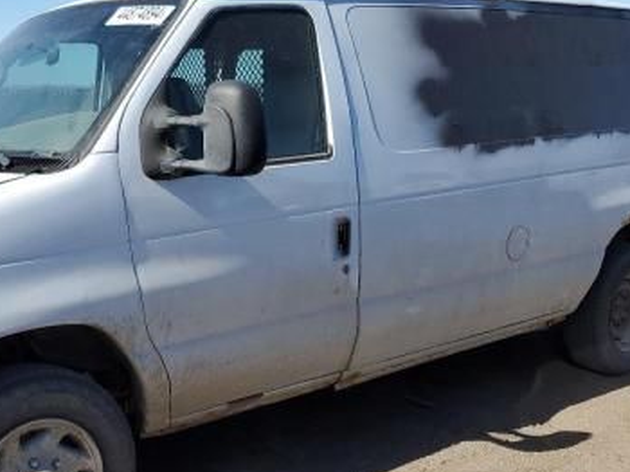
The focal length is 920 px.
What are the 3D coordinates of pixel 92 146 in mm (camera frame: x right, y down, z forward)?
(-797, -320, 3252)

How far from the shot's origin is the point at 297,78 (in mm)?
3901

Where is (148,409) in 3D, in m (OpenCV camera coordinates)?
(-0.63, 0.66, 3.46)

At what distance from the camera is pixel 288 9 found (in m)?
3.90

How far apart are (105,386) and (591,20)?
353 cm

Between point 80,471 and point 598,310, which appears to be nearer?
point 80,471

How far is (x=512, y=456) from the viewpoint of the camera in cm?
453

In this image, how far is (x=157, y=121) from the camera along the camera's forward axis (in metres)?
3.34

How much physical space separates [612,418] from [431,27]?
89.7 inches

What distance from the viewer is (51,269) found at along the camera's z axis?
3076mm

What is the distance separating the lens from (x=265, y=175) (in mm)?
3653

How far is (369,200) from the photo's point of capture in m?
4.00

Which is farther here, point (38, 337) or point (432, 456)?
point (432, 456)

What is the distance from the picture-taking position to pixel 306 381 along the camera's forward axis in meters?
4.00

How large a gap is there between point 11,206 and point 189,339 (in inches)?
34.1

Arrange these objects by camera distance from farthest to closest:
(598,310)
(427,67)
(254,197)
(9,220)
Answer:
(598,310) → (427,67) → (254,197) → (9,220)

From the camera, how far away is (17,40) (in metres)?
4.25

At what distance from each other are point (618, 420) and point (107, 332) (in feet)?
9.86

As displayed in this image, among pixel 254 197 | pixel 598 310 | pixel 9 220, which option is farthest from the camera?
pixel 598 310

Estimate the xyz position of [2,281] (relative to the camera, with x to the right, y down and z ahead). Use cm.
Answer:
(-103, 15, 297)

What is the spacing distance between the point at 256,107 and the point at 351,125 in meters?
0.85

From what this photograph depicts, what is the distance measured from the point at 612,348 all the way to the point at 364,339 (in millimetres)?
2216
